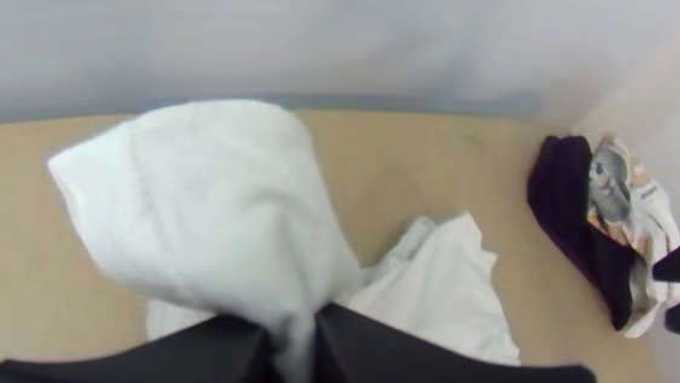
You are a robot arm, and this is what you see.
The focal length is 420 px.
1. Can you tell how far the surface at (x=201, y=94) is from the camera, in centimetres? A rough figure will do. Reply in plain English.
The distance from the camera to the surface at (x=201, y=94) comes out to 42 centimetres.
2. Does the surface at (x=599, y=269) sit beyond the 30 centimetres mark from the camera? Return a boolean.
True
3. Which is closer to the camera if you compare the surface at (x=28, y=271) and the surface at (x=324, y=146)? Reply in plain English.
Between the surface at (x=28, y=271) and the surface at (x=324, y=146), the lens is nearest to the surface at (x=28, y=271).
4. Compute the norm of the vector from the surface at (x=324, y=146) to the surface at (x=501, y=180). Use centimetres. A rough figure will do. Reply in plain English.
distance from the surface at (x=324, y=146) to the surface at (x=501, y=180) is roughly 26 centimetres
5. Who's closer to the camera, the surface at (x=501, y=180) or the surface at (x=148, y=87)? Reply in plain English.
Out of the surface at (x=501, y=180) and the surface at (x=148, y=87), closest to the camera is the surface at (x=148, y=87).
